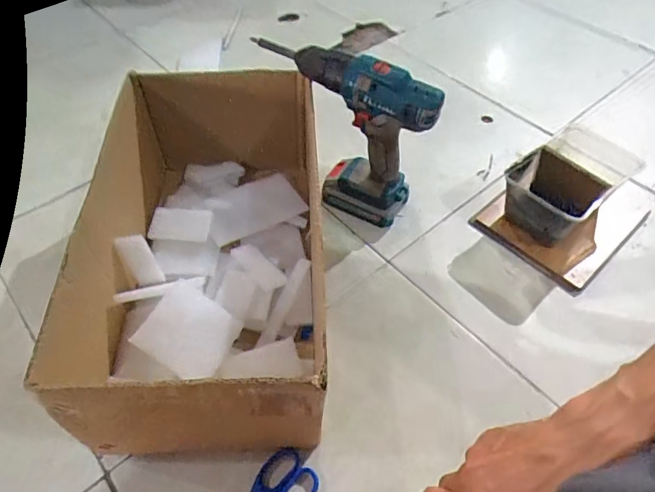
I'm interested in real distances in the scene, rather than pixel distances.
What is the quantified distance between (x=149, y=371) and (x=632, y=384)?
40.1 centimetres

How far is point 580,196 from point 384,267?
259 mm

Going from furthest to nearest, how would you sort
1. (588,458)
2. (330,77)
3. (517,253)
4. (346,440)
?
(517,253) > (330,77) > (346,440) > (588,458)

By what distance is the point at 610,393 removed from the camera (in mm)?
303

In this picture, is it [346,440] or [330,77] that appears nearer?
[346,440]

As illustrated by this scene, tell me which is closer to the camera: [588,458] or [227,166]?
[588,458]

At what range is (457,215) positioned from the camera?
67.1 centimetres

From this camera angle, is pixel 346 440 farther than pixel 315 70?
No

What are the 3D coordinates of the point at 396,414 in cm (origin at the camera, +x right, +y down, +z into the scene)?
(7.4, 18.0, 50.4)

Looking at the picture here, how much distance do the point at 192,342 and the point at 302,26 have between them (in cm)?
78.1

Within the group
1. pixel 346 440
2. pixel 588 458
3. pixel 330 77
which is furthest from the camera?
pixel 330 77

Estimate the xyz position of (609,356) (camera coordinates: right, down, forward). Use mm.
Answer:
(317, 124, 529)

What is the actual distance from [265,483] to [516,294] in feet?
1.207

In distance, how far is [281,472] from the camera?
46.1cm

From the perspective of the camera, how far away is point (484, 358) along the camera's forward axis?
21.30 inches

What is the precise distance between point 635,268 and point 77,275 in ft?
2.176

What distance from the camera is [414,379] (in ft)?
1.727

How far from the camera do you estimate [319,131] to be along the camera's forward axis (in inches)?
28.39

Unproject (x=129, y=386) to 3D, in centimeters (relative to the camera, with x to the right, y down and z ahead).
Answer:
(-14.6, 10.3, 34.7)

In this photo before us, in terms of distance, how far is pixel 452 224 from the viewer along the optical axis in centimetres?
66.1

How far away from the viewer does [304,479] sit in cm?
45.9

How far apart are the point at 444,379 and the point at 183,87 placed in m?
0.480

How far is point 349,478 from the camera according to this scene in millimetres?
464
